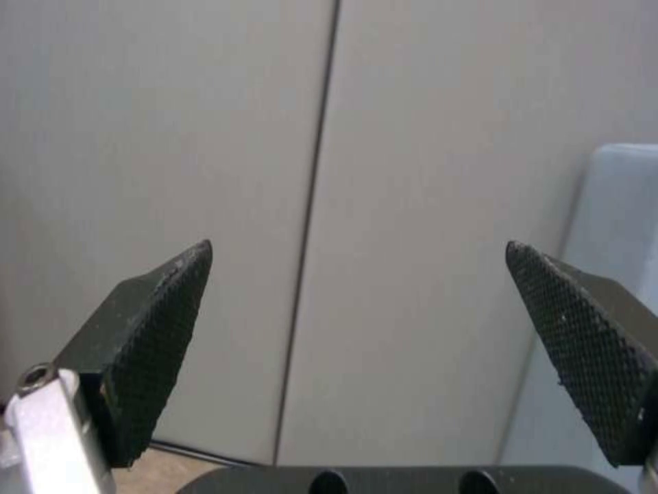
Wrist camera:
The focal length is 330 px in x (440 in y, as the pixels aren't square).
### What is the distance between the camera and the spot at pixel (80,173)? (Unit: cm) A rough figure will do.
About 54 centimeters from the camera.

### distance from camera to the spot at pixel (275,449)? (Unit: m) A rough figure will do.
0.67 meters from the camera.

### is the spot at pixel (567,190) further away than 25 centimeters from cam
Yes

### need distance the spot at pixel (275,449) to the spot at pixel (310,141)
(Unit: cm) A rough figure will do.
About 46 centimeters.

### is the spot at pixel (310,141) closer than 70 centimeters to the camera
Yes

